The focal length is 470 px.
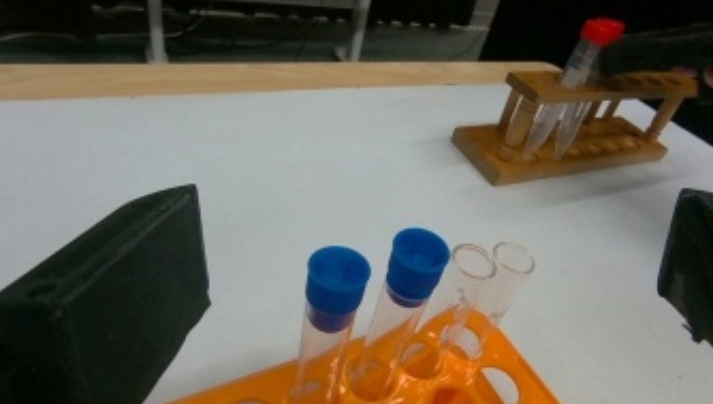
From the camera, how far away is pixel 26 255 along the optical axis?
9.63 inches

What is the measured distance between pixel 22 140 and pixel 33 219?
78 millimetres

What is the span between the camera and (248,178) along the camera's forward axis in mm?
323

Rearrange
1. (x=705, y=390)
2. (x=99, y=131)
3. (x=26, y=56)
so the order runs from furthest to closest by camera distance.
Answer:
(x=26, y=56) > (x=99, y=131) > (x=705, y=390)

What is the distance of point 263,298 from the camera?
250 millimetres

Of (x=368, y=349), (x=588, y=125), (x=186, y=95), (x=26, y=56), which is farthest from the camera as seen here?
(x=26, y=56)

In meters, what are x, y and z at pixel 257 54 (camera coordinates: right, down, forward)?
(-0.400, -0.599, 1.894)

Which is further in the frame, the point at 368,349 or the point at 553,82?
the point at 553,82

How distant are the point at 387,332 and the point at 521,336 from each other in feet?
0.483

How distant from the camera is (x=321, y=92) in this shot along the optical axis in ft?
1.433

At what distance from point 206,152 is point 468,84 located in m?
0.366

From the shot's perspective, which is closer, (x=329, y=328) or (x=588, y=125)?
(x=329, y=328)

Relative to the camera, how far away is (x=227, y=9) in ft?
6.915

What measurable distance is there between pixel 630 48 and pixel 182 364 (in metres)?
0.352

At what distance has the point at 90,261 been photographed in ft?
0.206

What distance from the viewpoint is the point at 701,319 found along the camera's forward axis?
0.073 metres

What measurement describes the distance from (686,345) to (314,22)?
2.279 metres

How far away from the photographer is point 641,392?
0.245 meters

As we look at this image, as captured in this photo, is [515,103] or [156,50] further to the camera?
[156,50]

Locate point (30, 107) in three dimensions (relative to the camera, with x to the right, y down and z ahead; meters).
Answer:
(-0.228, -0.066, 0.338)

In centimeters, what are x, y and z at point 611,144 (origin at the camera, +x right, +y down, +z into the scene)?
(25.6, -5.8, 44.6)

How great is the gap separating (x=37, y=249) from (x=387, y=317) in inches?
8.01

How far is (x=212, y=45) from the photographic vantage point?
1.884 meters
